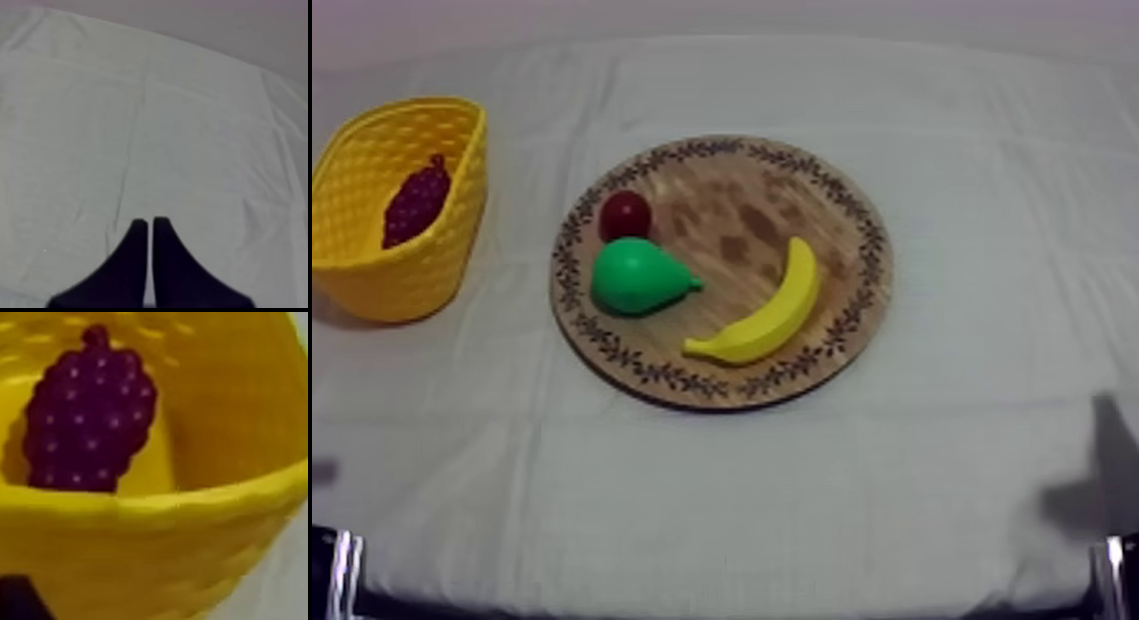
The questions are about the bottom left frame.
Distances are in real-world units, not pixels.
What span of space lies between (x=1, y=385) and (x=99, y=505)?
8.99 inches

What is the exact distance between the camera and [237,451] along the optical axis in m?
0.372

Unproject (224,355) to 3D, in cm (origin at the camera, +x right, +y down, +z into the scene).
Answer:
(4.1, -6.1, 40.6)

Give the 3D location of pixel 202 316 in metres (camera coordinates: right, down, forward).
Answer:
(0.031, -0.087, 0.424)

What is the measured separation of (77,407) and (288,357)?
4.32 inches

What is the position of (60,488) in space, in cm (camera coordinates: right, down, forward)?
(-4.5, 1.1, 34.8)

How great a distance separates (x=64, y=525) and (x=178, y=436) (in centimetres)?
20.2

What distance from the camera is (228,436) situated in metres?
0.385

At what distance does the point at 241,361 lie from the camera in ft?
1.269

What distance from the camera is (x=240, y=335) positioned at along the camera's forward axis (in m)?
0.392

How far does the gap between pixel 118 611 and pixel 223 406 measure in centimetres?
15.7

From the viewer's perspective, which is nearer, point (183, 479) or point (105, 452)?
point (105, 452)

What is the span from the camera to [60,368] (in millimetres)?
383

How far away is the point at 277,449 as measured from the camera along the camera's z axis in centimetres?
32.7

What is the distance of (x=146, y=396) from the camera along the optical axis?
1.272 ft

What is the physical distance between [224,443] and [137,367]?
0.213 feet

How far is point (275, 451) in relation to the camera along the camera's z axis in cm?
32.9

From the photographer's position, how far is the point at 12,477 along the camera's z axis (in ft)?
1.275

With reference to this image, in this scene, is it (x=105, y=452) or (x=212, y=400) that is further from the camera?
(x=212, y=400)

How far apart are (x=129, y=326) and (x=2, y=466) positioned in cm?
12.2
